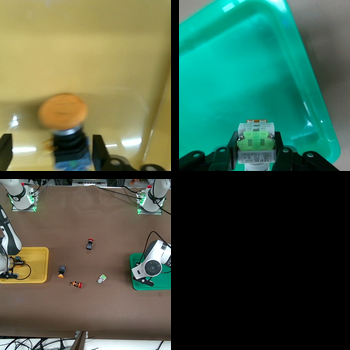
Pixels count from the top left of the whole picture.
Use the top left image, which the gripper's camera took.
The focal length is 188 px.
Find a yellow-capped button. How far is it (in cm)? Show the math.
Pixel: (64, 116)
Edges: (62, 93), (62, 130)
Size in the image = 130 - 93 = 37 px
Physical size ≈ 3.2 cm
Depth = focal length × physical size / size in the image = 188 × 3.2 / 37 = 16.3 cm
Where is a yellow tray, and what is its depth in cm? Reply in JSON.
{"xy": [56, 31], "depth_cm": 14.2}
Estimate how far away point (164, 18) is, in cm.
14.3
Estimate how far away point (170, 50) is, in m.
0.156
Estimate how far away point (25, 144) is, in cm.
19.6
